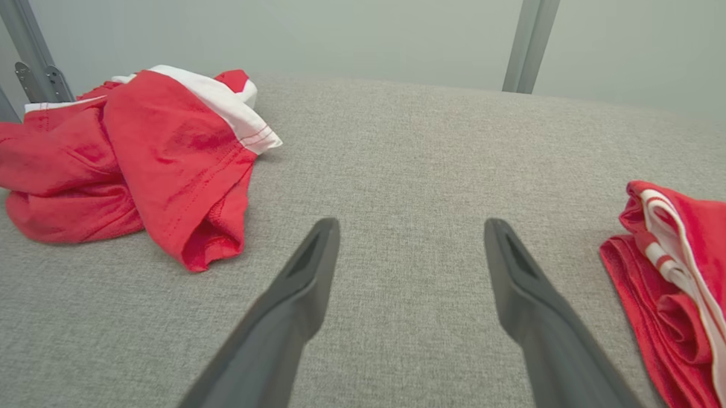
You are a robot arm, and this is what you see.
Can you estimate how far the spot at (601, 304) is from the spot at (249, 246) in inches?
around 8 inches

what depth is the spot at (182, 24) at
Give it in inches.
around 30 inches

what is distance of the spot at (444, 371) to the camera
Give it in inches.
around 7 inches

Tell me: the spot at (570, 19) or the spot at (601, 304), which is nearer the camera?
the spot at (601, 304)

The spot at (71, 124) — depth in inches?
around 10 inches

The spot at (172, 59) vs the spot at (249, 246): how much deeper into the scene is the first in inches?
around 23 inches

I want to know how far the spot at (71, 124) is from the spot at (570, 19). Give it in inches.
around 31 inches

